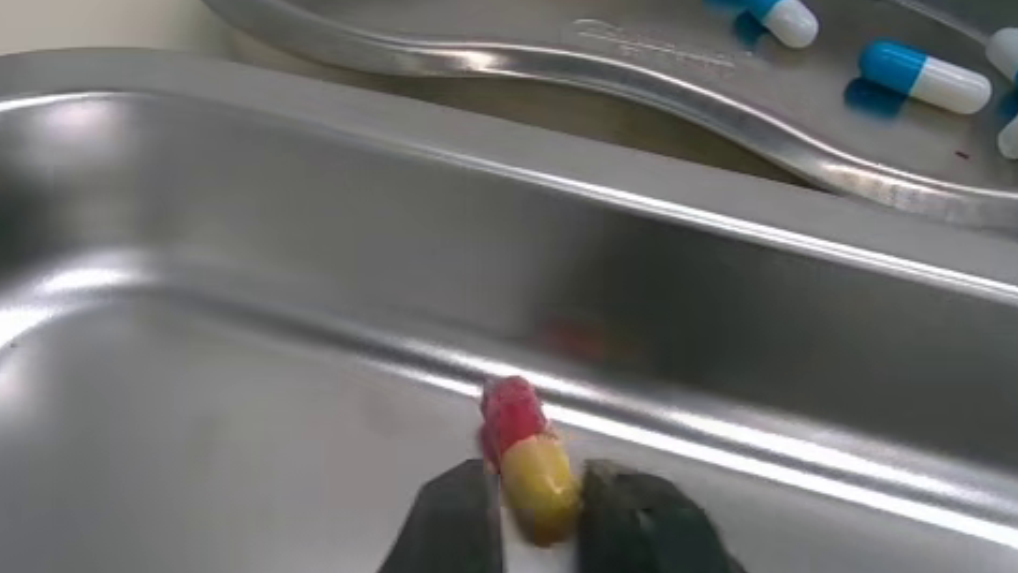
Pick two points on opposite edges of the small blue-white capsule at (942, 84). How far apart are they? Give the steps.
Actual span ≈ 2.4 cm
Edges: (864, 54), (986, 101)
Span in the image = √((986 − 864)² + (101 − 54)²) = 131 px
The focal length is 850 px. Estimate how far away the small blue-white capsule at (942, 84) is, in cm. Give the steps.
Depth = focal length × actual span / span in the image = 850 × 2.4 / 131 = 15.6 cm
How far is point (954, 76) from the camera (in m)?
0.159
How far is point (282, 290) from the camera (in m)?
0.120
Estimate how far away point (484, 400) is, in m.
0.113
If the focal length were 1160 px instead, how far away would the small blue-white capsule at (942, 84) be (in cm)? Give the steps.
Depth = focal length × actual span / span in the image = 1160 × 2.4 / 131 = 21.3 cm
